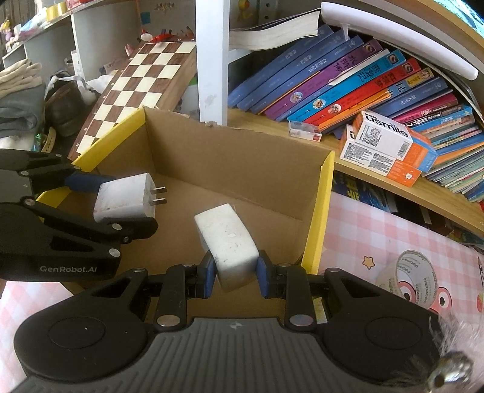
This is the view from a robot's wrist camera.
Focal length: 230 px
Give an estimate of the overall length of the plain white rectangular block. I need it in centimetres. Around 5.6 centimetres long.
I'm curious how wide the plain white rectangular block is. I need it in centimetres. I'd put it at 2.6 centimetres.
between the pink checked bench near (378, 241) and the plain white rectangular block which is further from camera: The pink checked bench sits farther back.
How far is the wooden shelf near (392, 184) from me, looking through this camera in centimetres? That's 29.9 centimetres.
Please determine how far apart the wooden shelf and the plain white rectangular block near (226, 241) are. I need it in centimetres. It's about 31.3 centimetres.
